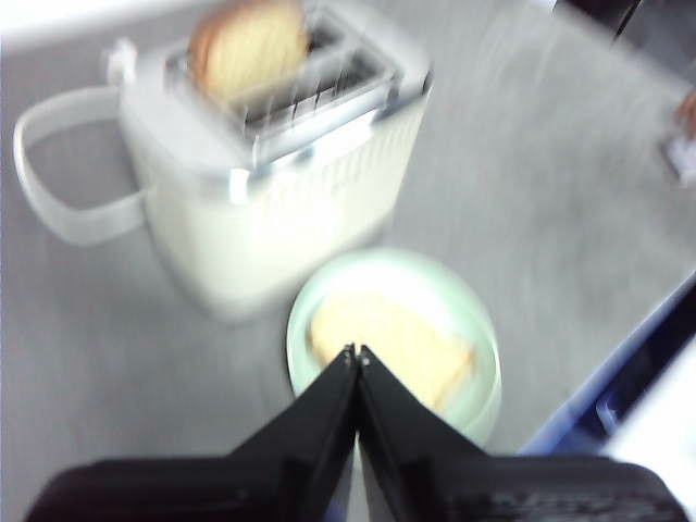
What's the camera's distance to the plate near (327, 291)? Reply in plain English.
=> Around 50 cm.
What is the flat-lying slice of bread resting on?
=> It's on a pale green plate.
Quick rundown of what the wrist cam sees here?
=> A cream toaster with bread sticking out of one slot sits on a grey surface, with a slice of bread on a pale green plate in front of it. Black gripper fingers come in from the bottom edge. The picture is a bit blurry and overexposed.
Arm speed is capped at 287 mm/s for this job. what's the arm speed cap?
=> 287 mm/s
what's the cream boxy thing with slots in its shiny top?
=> It's a toaster.
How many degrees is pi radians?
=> 180 degrees
